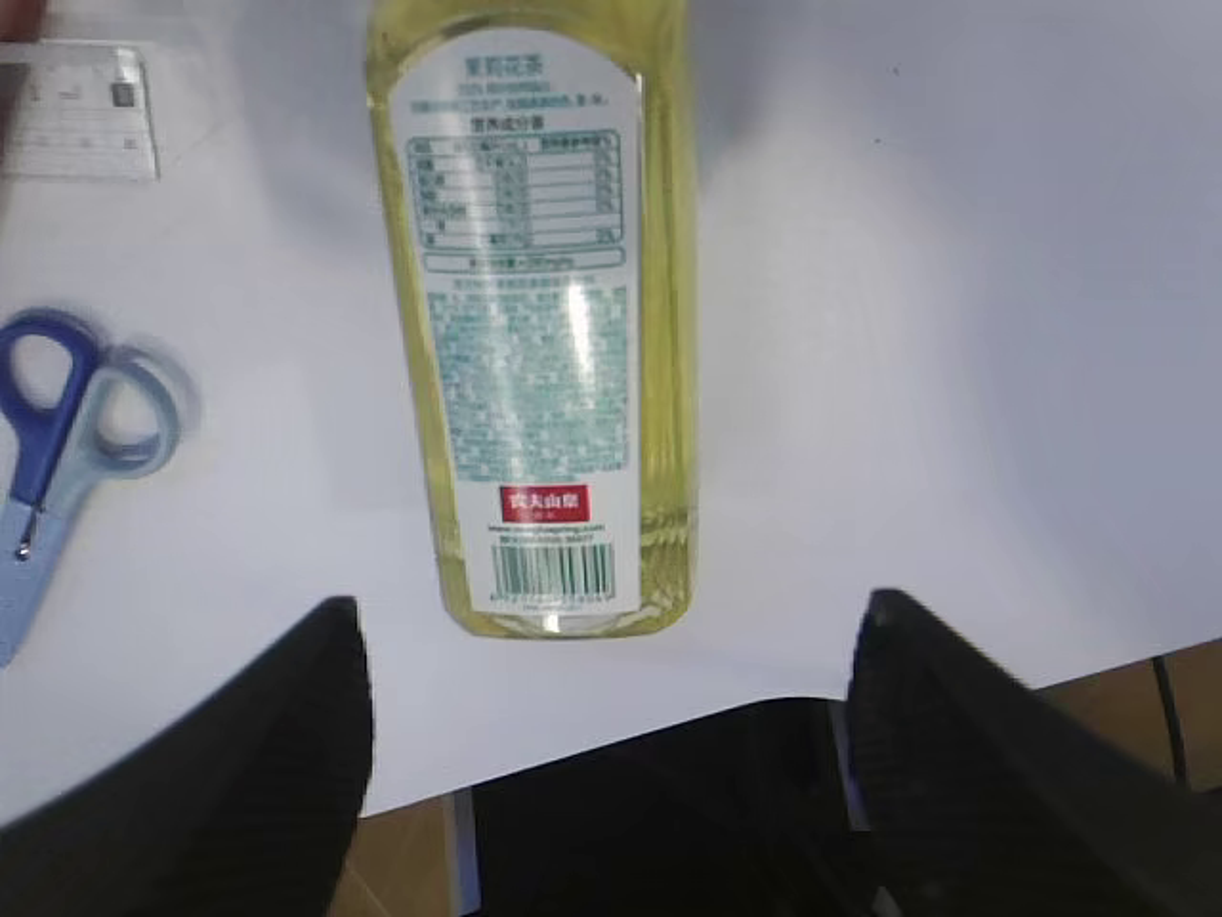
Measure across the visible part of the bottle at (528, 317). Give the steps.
True size ≈ 5.8 cm
Opposite edges: (406, 320), (694, 313)
Size in the image = √((694 − 406)² + (320 − 313)²) = 288 px
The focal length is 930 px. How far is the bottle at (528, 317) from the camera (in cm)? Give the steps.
Distance = focal length × true size / size in the image = 930 × 5.8 / 288 = 18.7 cm
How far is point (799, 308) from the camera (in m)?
0.240
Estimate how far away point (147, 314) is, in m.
0.249
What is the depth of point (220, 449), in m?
0.265
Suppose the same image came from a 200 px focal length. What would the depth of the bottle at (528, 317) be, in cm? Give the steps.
Distance = focal length × true size / size in the image = 200 × 5.8 / 288 = 4.0 cm
